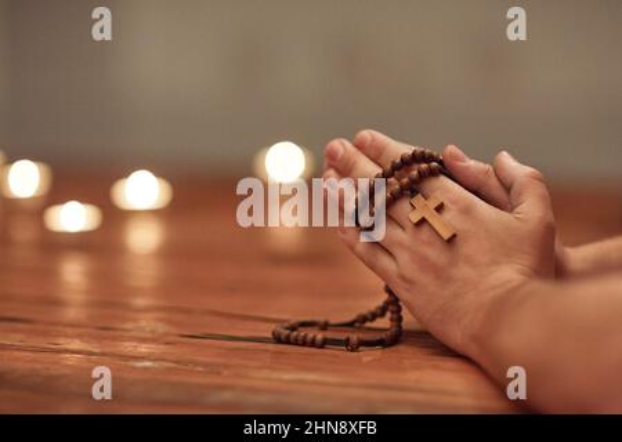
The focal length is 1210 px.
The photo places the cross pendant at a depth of 81.9 cm.
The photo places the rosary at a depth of 84.1 cm.
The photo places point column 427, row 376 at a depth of 75.1 cm.
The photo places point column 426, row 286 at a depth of 80.6 cm.
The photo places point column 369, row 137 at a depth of 90.4 cm.
